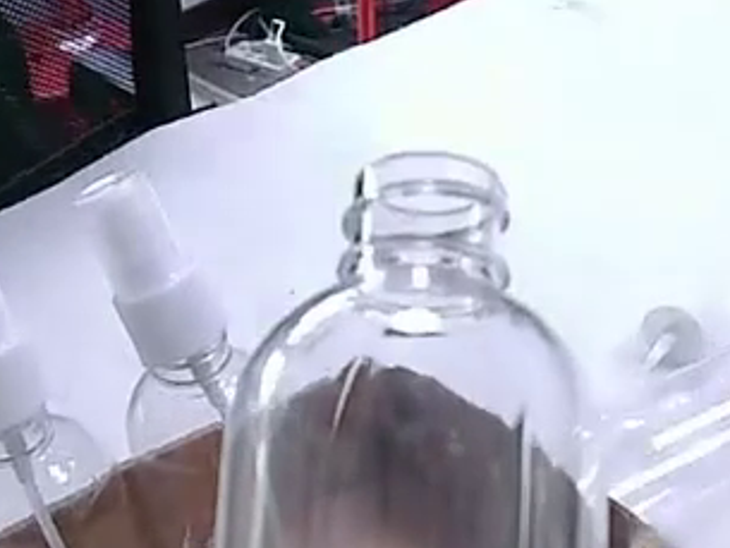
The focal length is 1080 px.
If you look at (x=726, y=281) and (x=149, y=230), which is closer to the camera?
(x=149, y=230)

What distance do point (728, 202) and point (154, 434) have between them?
31.3 centimetres

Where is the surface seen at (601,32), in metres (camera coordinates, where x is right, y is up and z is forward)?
(0.134, 0.136, 0.640)

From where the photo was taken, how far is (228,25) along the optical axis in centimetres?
248.0

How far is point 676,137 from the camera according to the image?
53.4cm

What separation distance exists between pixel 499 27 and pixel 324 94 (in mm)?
120

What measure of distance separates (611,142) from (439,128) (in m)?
0.087

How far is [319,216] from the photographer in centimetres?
50.9

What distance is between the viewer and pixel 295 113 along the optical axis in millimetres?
601

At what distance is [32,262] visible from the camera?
503mm

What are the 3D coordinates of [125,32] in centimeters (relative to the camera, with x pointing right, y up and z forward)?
(-15.0, 15.0, 68.3)

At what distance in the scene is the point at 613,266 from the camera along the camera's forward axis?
45.3 cm

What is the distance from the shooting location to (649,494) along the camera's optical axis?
34.7cm

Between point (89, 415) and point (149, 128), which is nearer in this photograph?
point (89, 415)

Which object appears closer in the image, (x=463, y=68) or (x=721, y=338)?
(x=721, y=338)

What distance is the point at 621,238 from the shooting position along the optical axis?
469 millimetres

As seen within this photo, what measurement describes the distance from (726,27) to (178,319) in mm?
476
